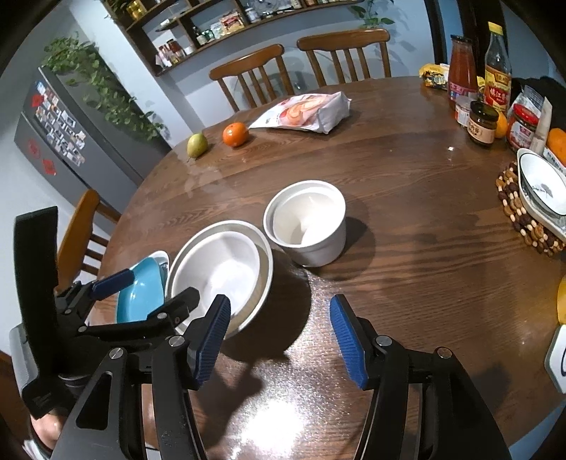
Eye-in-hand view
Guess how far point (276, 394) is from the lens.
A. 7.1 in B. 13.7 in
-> A
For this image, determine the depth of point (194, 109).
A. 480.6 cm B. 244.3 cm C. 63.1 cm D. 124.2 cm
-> D
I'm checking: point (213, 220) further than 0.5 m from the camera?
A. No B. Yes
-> A
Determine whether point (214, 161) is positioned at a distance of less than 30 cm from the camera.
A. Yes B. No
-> B
